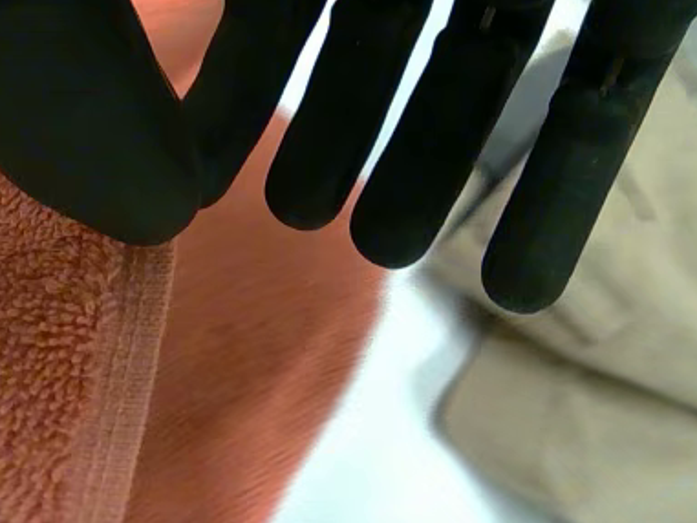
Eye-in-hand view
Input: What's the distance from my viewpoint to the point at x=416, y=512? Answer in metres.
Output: It's 0.230 m away.
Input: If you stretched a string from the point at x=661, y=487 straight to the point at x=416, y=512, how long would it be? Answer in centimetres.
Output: Looks like 8.7 cm.
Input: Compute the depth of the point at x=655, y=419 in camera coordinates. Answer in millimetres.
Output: About 250 mm.
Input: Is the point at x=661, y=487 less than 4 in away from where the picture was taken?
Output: No
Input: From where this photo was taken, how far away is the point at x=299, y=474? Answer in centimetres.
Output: About 20.6 cm.
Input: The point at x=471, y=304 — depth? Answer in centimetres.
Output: It's roughly 27.6 cm from the lens.
